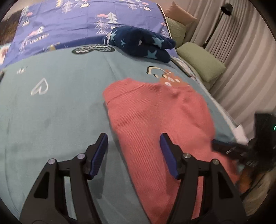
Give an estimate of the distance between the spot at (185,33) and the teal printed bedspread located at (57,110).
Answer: Around 1488 mm
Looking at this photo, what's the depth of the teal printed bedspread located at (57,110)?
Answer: Around 124 mm
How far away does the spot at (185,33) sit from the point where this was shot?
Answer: Around 975 mm
